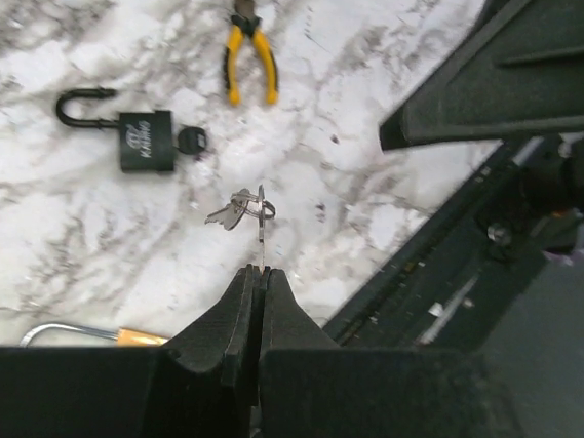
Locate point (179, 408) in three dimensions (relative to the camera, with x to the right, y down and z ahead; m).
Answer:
(-0.012, 0.020, 0.042)

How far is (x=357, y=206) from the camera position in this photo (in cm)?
44.5

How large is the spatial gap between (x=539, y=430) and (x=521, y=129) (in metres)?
0.492

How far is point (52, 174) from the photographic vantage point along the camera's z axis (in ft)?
1.131

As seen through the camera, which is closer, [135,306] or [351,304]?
[135,306]

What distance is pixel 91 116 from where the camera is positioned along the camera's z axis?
14.31 inches

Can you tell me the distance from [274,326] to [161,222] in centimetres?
30.6

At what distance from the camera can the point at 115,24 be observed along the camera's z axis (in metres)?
0.384

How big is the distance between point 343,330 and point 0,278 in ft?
1.036

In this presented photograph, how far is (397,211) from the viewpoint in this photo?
462 mm

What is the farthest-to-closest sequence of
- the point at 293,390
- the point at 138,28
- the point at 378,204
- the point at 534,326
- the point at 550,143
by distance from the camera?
the point at 550,143
the point at 534,326
the point at 378,204
the point at 138,28
the point at 293,390

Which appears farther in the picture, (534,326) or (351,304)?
(534,326)

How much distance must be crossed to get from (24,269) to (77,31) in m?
0.223

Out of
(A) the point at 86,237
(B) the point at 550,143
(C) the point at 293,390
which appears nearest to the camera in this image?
(C) the point at 293,390

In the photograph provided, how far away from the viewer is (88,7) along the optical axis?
37.8 cm

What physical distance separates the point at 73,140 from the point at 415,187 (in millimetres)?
362

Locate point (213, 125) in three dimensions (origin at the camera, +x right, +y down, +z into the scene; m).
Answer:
(-0.078, -0.093, 0.402)

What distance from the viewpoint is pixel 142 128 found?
1.151 feet

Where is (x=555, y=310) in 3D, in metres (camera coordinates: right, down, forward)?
(0.337, 0.117, 0.515)

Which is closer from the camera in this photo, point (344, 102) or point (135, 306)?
point (135, 306)

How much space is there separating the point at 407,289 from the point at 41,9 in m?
0.458

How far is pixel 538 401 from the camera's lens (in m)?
0.481

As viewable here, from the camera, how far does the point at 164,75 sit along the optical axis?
1.288 ft
